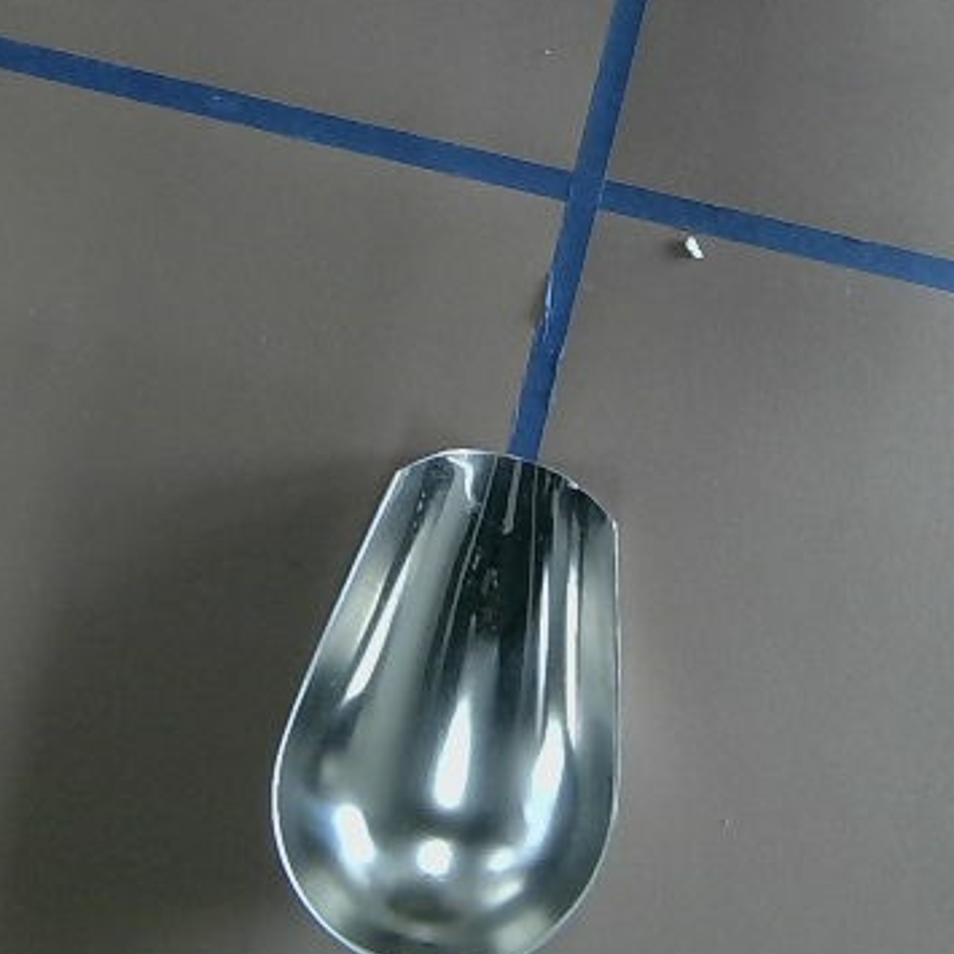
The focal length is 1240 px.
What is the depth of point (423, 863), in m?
0.361
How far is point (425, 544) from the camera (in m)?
0.381
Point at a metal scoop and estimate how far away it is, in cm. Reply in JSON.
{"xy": [444, 764], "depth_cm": 36.7}
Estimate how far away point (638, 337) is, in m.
0.403
